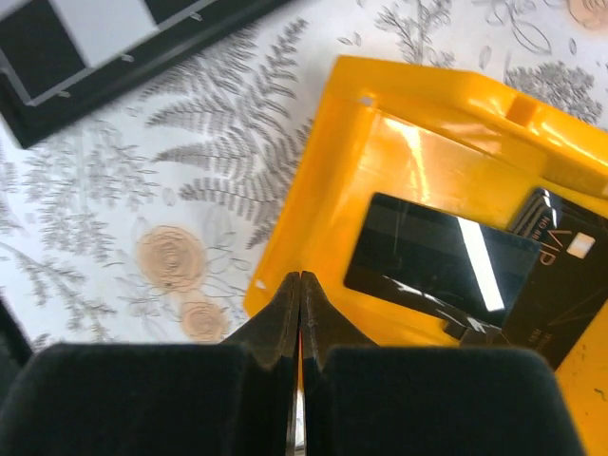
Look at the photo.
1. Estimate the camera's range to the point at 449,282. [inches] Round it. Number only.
8
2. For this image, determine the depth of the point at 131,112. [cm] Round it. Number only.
19
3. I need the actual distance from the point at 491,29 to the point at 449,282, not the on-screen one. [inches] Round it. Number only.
5
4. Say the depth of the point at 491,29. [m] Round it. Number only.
0.16
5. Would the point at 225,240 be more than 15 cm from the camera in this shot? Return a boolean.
True
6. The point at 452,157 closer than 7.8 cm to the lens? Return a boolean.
False
